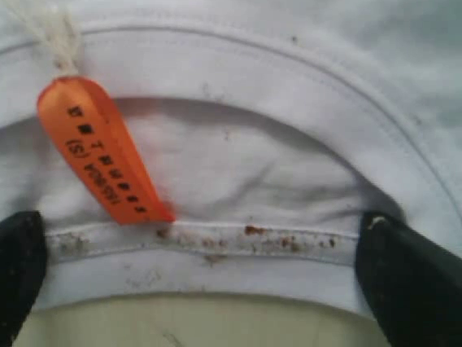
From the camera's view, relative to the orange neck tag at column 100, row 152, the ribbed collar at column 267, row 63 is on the right.
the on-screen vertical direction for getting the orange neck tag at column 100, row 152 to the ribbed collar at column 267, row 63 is up
